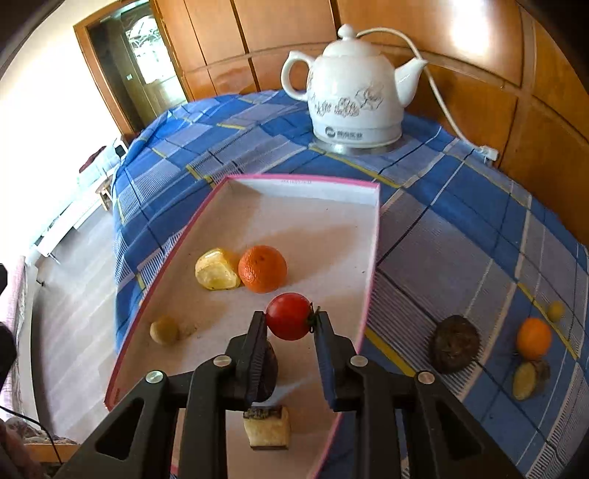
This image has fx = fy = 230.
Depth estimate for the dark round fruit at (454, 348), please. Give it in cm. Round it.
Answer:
About 12 centimetres.
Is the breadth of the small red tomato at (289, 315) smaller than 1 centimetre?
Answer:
No.
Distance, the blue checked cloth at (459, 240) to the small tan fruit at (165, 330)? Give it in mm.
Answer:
About 299 millimetres.
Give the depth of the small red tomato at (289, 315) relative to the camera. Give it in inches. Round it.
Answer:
About 4 inches.
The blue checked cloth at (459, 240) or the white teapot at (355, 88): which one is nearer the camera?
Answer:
The blue checked cloth.
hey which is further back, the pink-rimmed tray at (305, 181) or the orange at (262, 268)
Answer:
The pink-rimmed tray.
